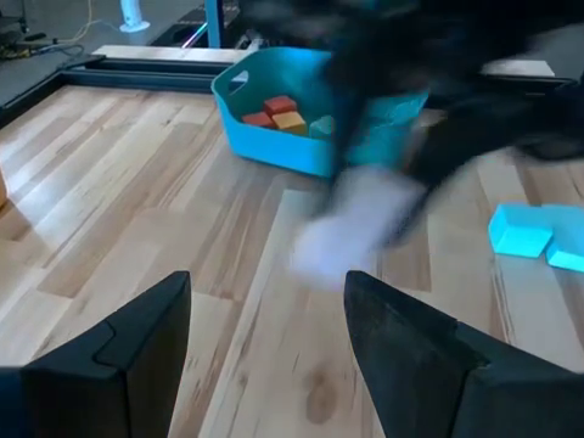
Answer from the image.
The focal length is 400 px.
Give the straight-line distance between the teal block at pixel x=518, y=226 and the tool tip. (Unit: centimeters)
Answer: 27.9
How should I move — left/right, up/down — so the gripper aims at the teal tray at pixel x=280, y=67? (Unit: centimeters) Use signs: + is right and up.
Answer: (+4.4, +6.9)
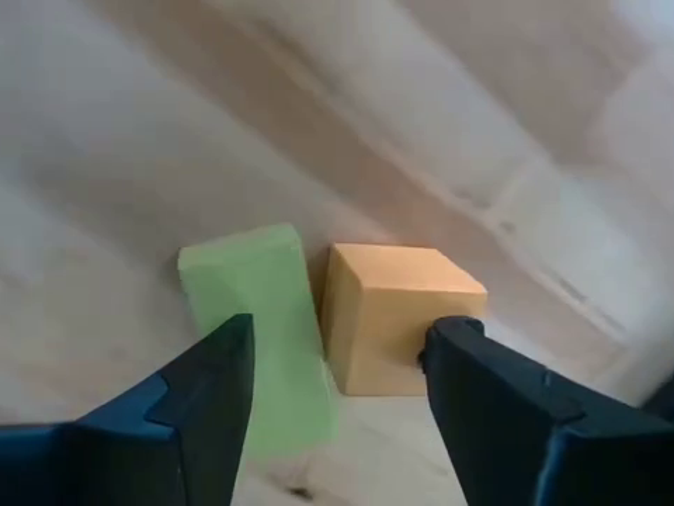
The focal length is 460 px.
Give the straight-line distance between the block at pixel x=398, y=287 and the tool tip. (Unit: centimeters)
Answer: 1.8
